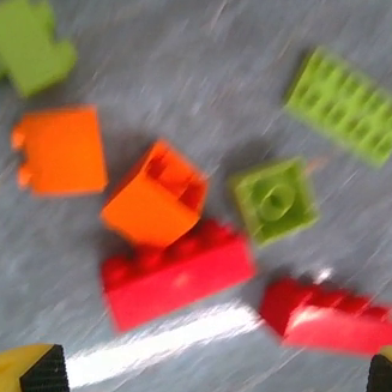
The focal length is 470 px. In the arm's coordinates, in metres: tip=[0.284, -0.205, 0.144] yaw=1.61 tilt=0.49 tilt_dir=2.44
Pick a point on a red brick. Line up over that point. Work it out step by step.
Red brick: at (175, 270)
Where the gripper would land: (129, 249)
Gap right in the image: about 0.017 m
Gap up in the image: about -0.007 m
Image right, in the arm's axes = (cos(yaw), sin(yaw)) = (cos(1.61), sin(1.61)) = (-0.039, 0.999)
Image up, in the arm's axes = (-sin(yaw), cos(yaw)) = (-0.999, -0.039)
Move = gap right * image right + gap up * image up = 0.017 * (-0.039, 0.999) + (-0.007) * (-0.999, -0.039) = (0.006, 0.017) m
Goal = tip + move = (0.284, -0.205) + (0.006, 0.017) = (0.290, -0.188) m
Distance to move = sqrt(0.006^2 + 0.017^2) = 0.018 m
Already lined up (within 0.02 m)? 0.018 < 0.02, so yes
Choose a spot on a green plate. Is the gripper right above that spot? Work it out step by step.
Green plate: at (346, 106)
Where the gripper would land: (129, 249)
Gap right in the image: about 0.109 m
Gap up in the image: about 0.062 m
Image right, in the arm's axes = (cos(yaw), sin(yaw)) = (cos(1.61), sin(1.61)) = (-0.039, 0.999)
Image up, in the arm's axes = (-sin(yaw), cos(yaw)) = (-0.999, -0.039)
Move = gap right * image right + gap up * image up = 0.109 * (-0.039, 0.999) + 0.062 * (-0.999, -0.039) = (-0.066, 0.106) m
Goal = tip + move = (0.284, -0.205) + (-0.066, 0.106) = (0.218, -0.099) m
Distance to move = sqrt((-0.066)^2 + 0.106^2) = 0.125 m
Lined up (within 0.02 m)? 0.125 >= 0.02, so no
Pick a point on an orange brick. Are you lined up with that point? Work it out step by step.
Orange brick: at (151, 196)
Where the gripper would land: (129, 249)
Gap right in the image: about 0.008 m
Gap up in the image: about 0.024 m
Image right, in the arm's axes = (cos(yaw), sin(yaw)) = (cos(1.61), sin(1.61)) = (-0.039, 0.999)
Image up, in the arm's axes = (-sin(yaw), cos(yaw)) = (-0.999, -0.039)
Move = gap right * image right + gap up * image up = 0.008 * (-0.039, 0.999) + 0.024 * (-0.999, -0.039) = (-0.024, 0.007) m
Goal = tip + move = (0.284, -0.205) + (-0.024, 0.007) = (0.260, -0.198) m
Distance to move = sqrt((-0.024)^2 + 0.007^2) = 0.025 m
Lined up (within 0.02 m)? 0.025 >= 0.02, so no
